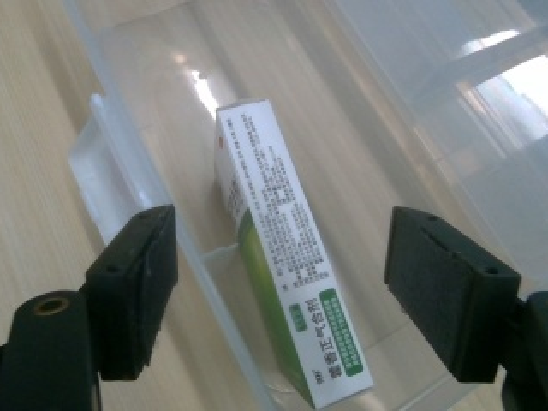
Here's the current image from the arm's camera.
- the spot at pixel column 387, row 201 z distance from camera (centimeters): 29
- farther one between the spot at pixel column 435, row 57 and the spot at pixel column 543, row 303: spot at pixel column 435, row 57
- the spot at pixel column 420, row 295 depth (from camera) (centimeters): 9
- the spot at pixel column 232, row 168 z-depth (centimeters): 18
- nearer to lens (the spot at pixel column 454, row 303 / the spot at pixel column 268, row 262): spot at pixel column 454, row 303
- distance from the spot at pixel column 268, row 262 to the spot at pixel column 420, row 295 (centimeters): 8
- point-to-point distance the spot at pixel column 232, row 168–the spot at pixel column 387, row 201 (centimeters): 16
